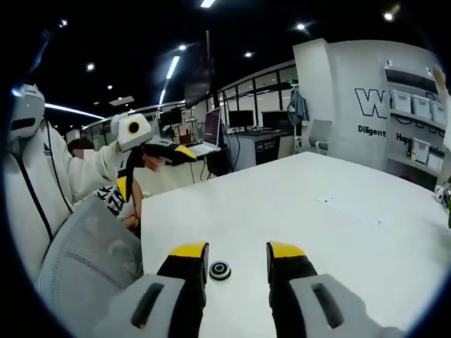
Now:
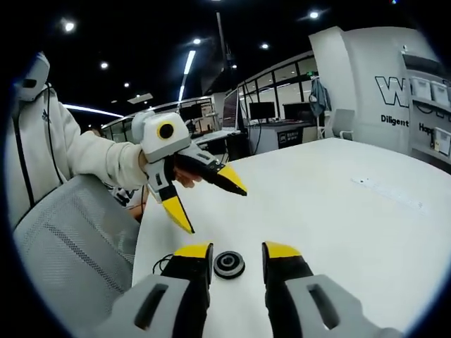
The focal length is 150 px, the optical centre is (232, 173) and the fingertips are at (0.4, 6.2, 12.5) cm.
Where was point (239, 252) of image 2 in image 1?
[226, 261]
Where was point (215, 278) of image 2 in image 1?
[210, 279]
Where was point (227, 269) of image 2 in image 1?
[220, 273]
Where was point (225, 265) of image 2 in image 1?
[217, 270]
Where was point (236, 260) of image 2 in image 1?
[225, 267]
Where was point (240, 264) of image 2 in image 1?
[228, 269]
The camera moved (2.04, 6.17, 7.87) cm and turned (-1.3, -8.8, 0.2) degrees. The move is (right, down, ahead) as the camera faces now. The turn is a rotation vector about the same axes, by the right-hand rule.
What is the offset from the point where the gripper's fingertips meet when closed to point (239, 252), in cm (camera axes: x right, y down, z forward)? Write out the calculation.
Same point in image 1: (226, 261)
Lens distortion: too large to triangulate
Depth ≈ 21.2 cm
Right of the camera ≈ 1.1 cm
Down from the camera ≈ 12.5 cm
Offset = (right, down, depth) − fingertips = (1.1, 12.5, 21.2) − (0.4, 6.2, 12.5) = (0.7, 6.3, 8.7) cm
Between the fingers? no
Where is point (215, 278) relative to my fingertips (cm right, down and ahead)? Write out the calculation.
Same point in image 1: (210, 279)
Lens distortion: too large to triangulate
Depth ≈ 16.9 cm
Right of the camera ≈ -2.3 cm
Down from the camera ≈ 14.6 cm
Offset = (right, down, depth) − fingertips = (-2.3, 14.6, 16.9) − (0.4, 6.2, 12.5) = (-2.7, 8.4, 4.4) cm
Between the fingers? no
